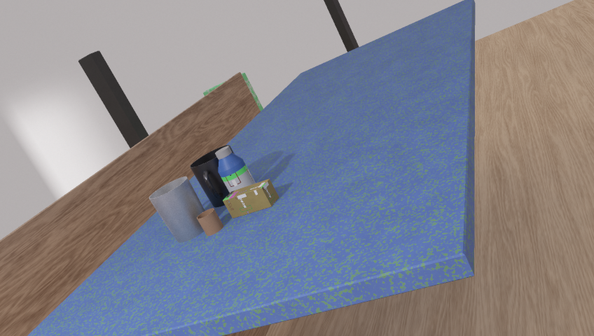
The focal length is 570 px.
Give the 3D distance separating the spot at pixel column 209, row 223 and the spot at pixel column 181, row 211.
6.4 cm
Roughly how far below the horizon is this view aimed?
15 deg
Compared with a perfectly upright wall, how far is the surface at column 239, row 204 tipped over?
0 deg
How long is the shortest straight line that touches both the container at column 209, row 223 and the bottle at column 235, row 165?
6.6 cm
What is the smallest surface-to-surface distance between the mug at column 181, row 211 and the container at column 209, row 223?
1.7 cm
